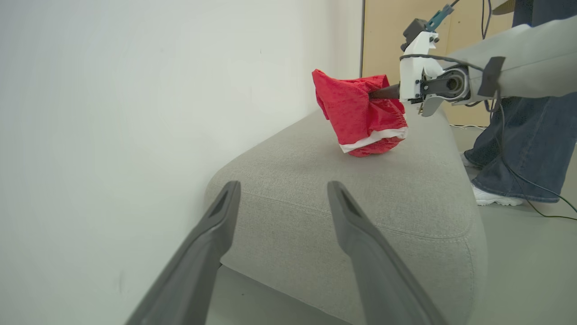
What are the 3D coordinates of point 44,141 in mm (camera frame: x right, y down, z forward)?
(-346, -22, 296)

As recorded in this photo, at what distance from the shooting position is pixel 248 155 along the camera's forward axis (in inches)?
22.28

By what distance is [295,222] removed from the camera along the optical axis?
14.73 inches

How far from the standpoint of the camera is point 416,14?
1480 mm

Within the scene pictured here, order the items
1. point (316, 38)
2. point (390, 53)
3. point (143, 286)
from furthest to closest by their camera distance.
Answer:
point (390, 53) → point (316, 38) → point (143, 286)

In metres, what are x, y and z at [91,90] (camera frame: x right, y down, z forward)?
(-0.308, -0.105, 0.334)

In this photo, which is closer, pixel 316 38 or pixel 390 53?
pixel 316 38

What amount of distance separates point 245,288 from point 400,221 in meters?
0.468

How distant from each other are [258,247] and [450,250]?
307mm

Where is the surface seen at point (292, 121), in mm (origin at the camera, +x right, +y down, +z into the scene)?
(21, -139, 884)

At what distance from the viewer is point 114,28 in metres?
0.342

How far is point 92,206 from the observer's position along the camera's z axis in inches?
14.15

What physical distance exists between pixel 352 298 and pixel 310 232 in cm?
12.2

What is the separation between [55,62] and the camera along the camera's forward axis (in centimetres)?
29.1

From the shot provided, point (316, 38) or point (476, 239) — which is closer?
point (476, 239)

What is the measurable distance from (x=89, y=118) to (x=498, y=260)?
1.004m

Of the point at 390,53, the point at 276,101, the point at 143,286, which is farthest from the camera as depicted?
the point at 390,53

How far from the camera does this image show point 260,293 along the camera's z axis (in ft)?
1.869

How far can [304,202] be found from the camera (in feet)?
1.237

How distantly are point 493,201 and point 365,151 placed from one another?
74.5 centimetres

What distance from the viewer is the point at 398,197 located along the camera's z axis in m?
0.339

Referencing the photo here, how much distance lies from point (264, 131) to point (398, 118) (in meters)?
0.438

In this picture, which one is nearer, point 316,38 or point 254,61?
point 254,61
